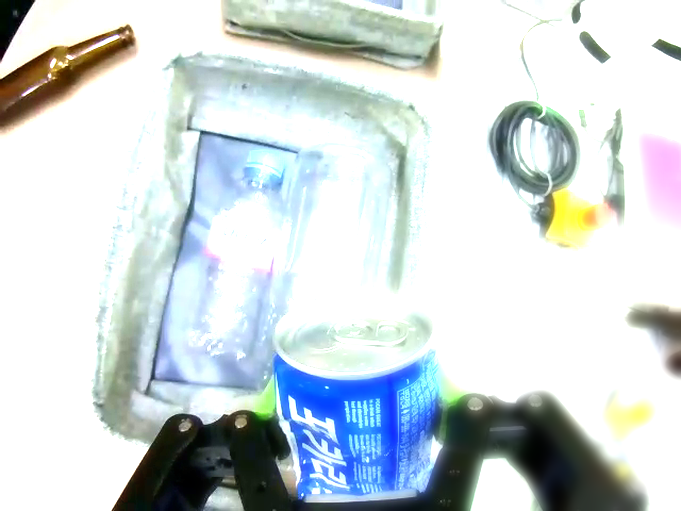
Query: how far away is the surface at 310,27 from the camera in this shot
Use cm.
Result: 32.5
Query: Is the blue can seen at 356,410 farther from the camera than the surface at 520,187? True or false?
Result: False
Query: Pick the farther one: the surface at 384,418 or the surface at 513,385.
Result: surface at 513,385
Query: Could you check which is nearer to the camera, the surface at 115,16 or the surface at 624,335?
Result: surface at 115,16
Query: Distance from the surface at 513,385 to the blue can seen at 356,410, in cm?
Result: 50.5
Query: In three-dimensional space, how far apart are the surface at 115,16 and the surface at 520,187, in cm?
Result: 60.7
